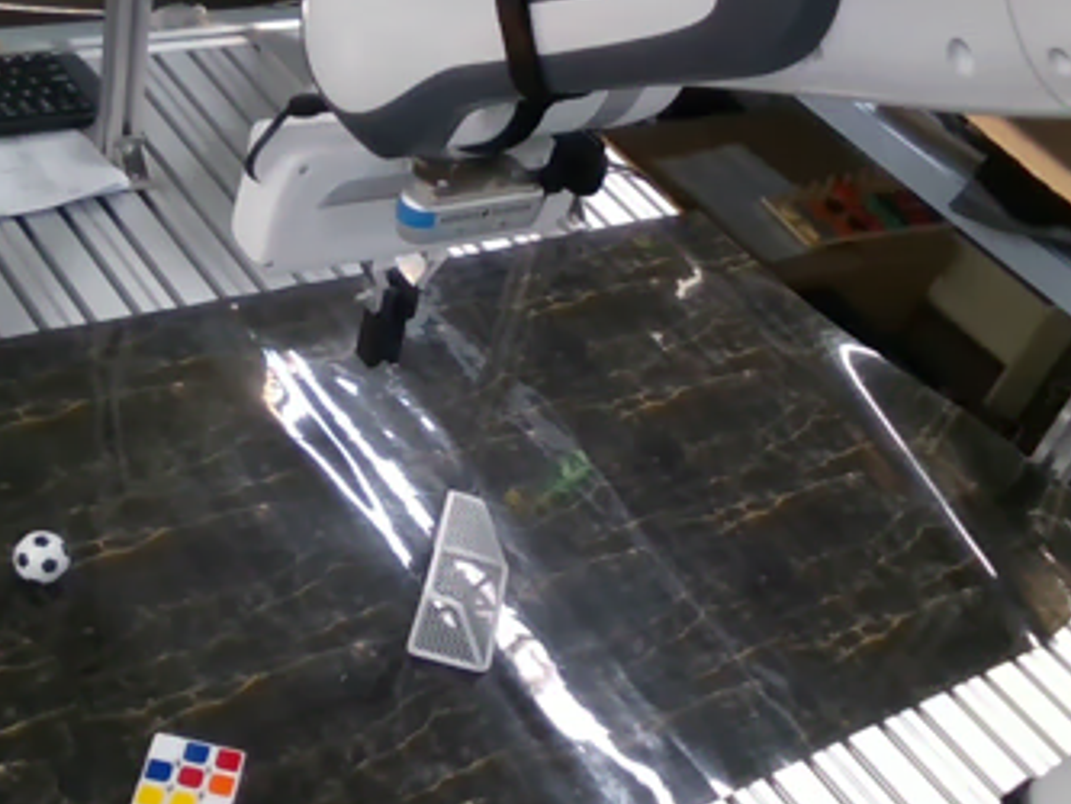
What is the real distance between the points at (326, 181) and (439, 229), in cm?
8.8
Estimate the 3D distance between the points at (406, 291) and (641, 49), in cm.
36.5
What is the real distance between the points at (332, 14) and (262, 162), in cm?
15.7
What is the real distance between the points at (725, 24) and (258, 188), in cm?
33.3
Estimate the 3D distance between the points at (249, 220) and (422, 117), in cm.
19.8
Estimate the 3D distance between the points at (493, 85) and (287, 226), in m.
0.228
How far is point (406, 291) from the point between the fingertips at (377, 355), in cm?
5.4
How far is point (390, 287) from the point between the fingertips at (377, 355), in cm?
5.8
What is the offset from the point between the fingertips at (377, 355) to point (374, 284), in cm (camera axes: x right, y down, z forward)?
0.2, -3.4, -5.4
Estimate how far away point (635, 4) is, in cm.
48.1
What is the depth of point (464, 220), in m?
0.808
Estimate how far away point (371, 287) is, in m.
0.832
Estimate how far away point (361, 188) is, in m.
0.754
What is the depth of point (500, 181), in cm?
80.6
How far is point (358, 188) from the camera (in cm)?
75.3
